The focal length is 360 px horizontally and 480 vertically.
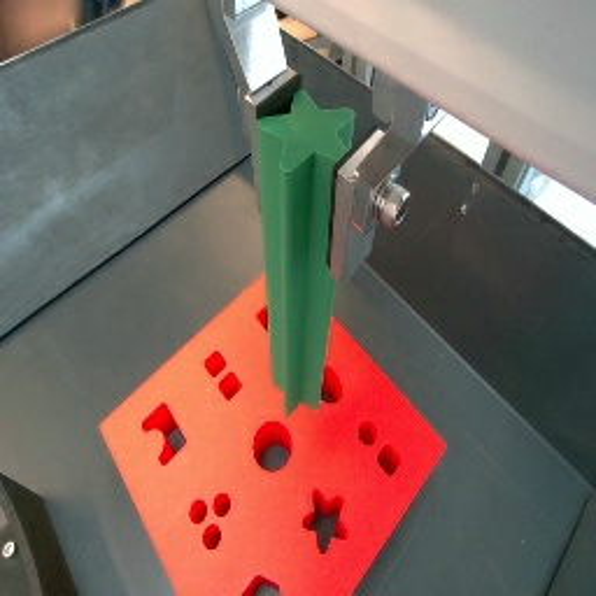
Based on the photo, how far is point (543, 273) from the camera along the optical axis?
331mm

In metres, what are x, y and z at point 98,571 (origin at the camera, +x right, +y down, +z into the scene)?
(-0.177, 0.189, 0.330)

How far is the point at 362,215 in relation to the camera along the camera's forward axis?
0.113 meters

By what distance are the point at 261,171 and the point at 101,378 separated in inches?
14.31

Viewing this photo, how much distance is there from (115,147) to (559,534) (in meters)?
0.609

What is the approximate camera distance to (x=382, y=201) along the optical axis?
0.109 metres

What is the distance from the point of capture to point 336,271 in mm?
132

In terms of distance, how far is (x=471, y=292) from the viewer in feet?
1.280

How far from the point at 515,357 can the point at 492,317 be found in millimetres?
38

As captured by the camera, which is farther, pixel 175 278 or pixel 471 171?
pixel 175 278

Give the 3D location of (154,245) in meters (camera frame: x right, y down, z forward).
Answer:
(-0.190, -0.055, 0.505)

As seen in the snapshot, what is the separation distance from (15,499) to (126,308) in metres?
0.195

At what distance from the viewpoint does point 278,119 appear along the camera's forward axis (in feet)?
0.435

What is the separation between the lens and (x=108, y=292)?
0.470 metres

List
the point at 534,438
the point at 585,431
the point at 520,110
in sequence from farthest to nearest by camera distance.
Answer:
the point at 534,438, the point at 585,431, the point at 520,110

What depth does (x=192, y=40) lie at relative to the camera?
0.538m

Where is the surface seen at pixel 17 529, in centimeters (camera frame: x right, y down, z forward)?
(-22.2, 14.1, 29.2)

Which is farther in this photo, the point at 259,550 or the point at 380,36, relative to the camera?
the point at 259,550

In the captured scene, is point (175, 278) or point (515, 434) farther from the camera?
point (175, 278)

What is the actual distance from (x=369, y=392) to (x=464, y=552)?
14.0cm

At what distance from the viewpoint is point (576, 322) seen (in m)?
0.323

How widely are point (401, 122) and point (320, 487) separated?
265mm

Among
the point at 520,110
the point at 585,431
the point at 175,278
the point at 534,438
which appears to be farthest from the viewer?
the point at 175,278
